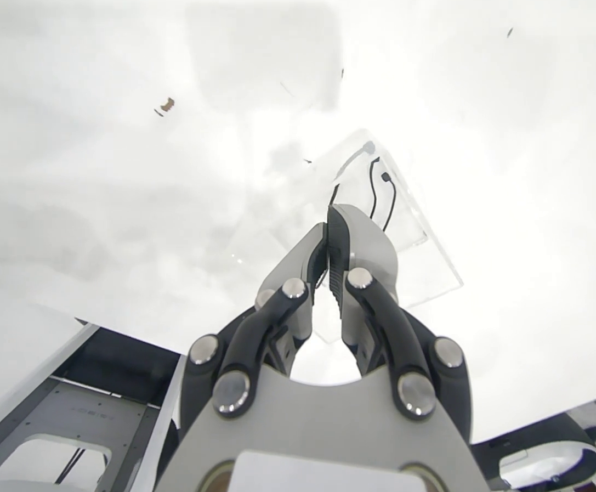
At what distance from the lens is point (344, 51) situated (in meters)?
0.102

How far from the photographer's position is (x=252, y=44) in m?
0.105

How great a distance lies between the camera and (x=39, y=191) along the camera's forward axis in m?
0.167

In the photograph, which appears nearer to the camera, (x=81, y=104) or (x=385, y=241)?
(x=385, y=241)

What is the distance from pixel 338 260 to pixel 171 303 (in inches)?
7.01

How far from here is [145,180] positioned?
0.155 m

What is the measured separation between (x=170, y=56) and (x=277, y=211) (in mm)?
93

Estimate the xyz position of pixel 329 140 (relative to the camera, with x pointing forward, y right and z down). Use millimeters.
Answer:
(128, 18, -59)

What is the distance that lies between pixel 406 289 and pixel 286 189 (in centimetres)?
12.6

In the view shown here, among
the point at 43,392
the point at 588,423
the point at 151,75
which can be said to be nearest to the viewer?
the point at 151,75

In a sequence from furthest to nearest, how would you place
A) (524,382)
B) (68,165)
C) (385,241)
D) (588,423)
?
(588,423), (524,382), (68,165), (385,241)

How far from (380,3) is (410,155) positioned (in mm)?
71

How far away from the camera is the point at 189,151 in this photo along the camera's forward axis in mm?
141

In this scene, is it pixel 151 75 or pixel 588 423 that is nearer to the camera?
pixel 151 75

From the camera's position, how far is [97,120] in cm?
13.6

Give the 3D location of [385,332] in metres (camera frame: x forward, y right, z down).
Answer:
(0.069, 0.025, 0.024)

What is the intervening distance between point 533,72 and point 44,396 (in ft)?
2.637

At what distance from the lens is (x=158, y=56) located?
0.372 ft

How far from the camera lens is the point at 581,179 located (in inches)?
4.88

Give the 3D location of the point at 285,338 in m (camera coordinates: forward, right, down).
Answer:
(0.082, -0.003, 0.028)

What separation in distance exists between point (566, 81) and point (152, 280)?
0.945ft

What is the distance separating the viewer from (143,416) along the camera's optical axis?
61.5 centimetres

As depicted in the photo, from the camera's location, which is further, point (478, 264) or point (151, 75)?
point (478, 264)
